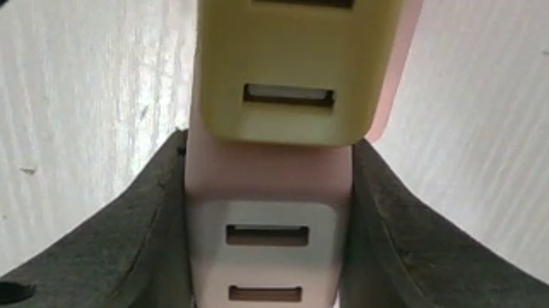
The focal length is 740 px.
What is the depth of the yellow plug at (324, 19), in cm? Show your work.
Actual size ≈ 2.4 cm
Edges: (201, 5), (395, 28)
Size in pixels = √((395 - 201)² + (28 - 5)²) = 195 px
Distance = focal length × actual size / size in pixels = 740 × 2.4 / 195 = 9.1 cm
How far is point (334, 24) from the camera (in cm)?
9.0
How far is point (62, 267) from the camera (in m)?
0.08
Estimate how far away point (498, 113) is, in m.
0.21
